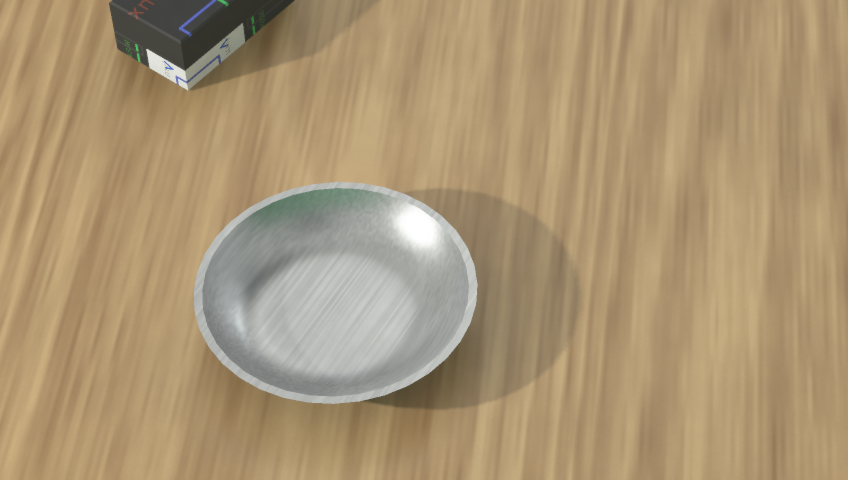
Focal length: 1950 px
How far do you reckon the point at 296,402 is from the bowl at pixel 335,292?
The Euclidean distance from the point at 296,402 to the bowl at pixel 335,292 measures 4.7 centimeters.
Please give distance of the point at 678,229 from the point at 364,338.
The segment joining the point at 678,229 and the point at 364,338 has a length of 12.8 centimeters.
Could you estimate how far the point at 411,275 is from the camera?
Relative to the camera, the point at 411,275 sits at a depth of 70.8 centimeters.
